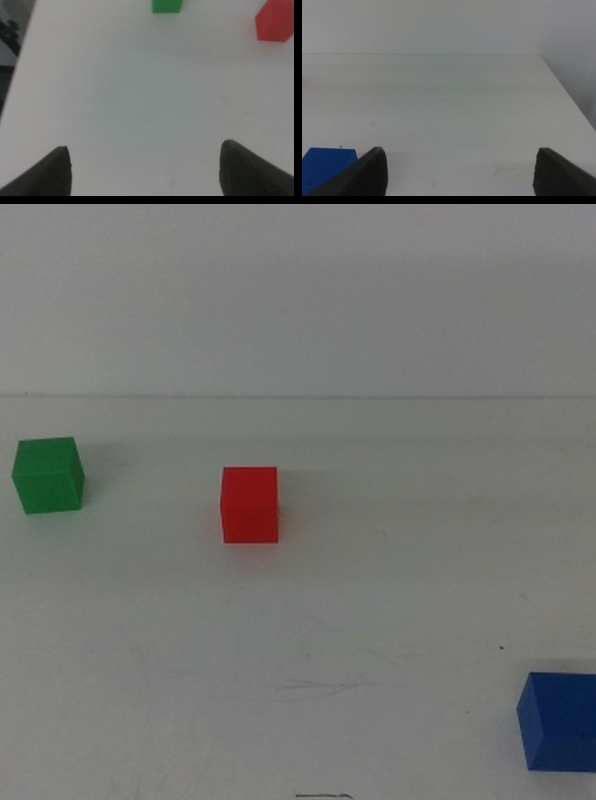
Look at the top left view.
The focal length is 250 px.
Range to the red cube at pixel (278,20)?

38.7 centimetres.

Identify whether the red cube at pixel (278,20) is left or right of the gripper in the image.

Right.

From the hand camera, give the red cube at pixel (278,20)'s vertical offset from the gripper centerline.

Up: 4.0 centimetres.

